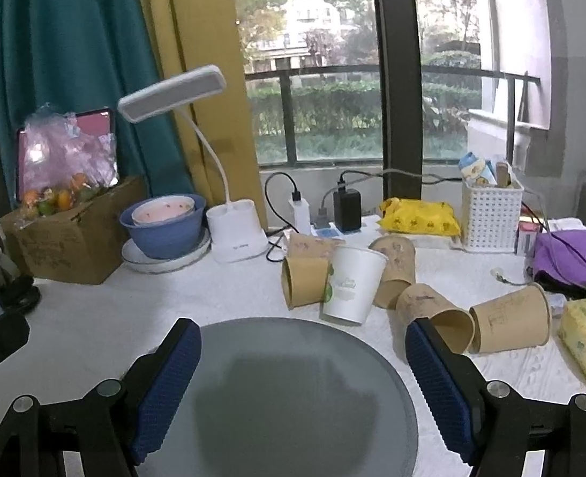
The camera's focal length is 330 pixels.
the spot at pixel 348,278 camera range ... 366 mm
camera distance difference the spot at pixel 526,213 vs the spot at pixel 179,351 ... 384 mm
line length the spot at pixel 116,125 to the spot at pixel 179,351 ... 673 mm
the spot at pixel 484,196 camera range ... 460 mm
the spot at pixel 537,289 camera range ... 283 mm
